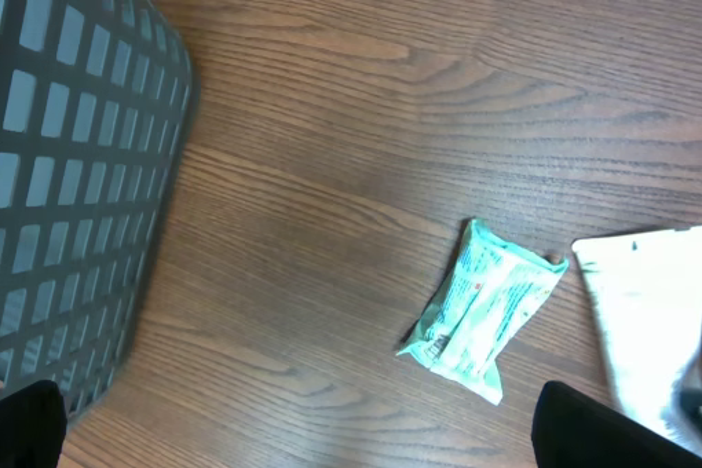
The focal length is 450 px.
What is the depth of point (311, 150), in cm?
37.9
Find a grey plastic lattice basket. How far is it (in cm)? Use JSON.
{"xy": [3, 255], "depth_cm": 21.7}
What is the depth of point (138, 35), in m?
0.267
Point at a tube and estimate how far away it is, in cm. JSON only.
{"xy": [644, 269], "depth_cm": 32.0}
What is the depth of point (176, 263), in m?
0.421
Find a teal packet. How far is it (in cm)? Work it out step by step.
Position in the image: (501, 281)
Endpoints: (449, 377), (518, 247)
Span in the image = √((518 − 449)² + (377 − 247)²) = 147 px
Actual span ≈ 11.6 cm
Distance = focal length × actual span / span in the image = 450 × 11.6 / 147 = 35.5 cm
